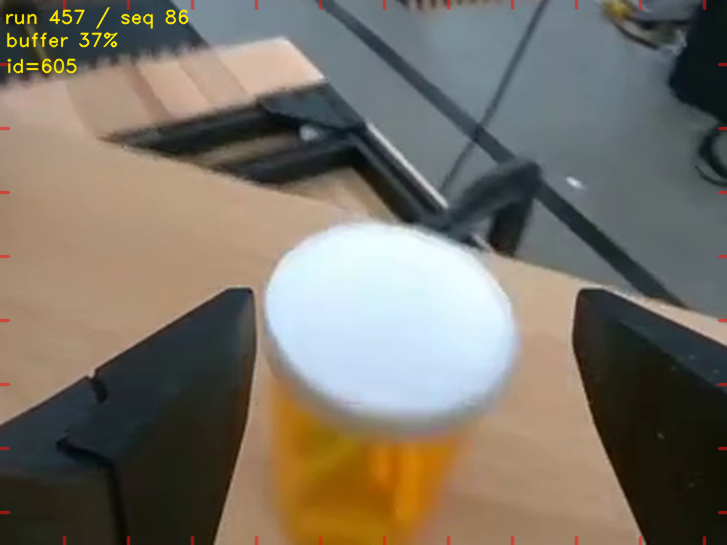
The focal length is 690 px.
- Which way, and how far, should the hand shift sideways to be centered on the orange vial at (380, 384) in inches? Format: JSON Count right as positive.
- {"right_in": -0.3}
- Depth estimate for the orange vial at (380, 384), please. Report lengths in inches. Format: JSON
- {"answer_in": 4.2}
